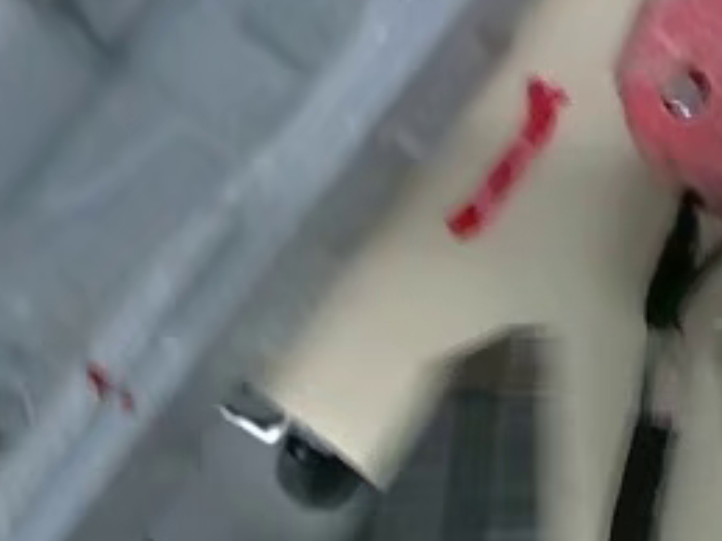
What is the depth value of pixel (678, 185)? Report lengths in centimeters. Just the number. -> 10.3
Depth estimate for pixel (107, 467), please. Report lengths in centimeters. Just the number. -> 10.2
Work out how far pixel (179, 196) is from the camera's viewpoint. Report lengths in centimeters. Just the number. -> 11.6
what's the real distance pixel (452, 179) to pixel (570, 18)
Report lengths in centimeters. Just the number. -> 2.1
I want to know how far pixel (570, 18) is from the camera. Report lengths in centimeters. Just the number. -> 11.3
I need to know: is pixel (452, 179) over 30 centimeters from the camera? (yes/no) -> No
